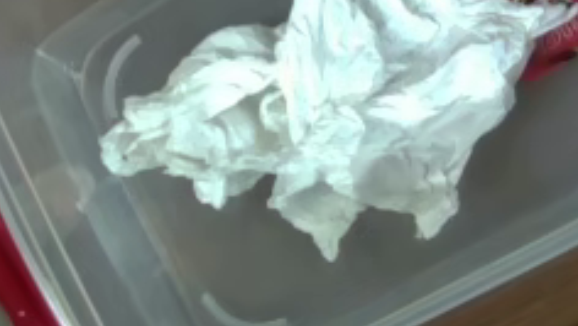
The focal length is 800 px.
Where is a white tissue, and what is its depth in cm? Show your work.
Pixel: (344, 101)
Edge pixels: (227, 27), (464, 161)
Apparent size = sqrt((464 - 227)^2 + (161 - 27)^2) = 272 px
Real size: about 10.8 cm
Distance from the camera = focal length * real size / apparent size = 800 * 10.8 / 272 = 31.8 cm
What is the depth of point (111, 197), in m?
0.350
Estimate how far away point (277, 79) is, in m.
0.313
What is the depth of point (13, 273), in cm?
37.0
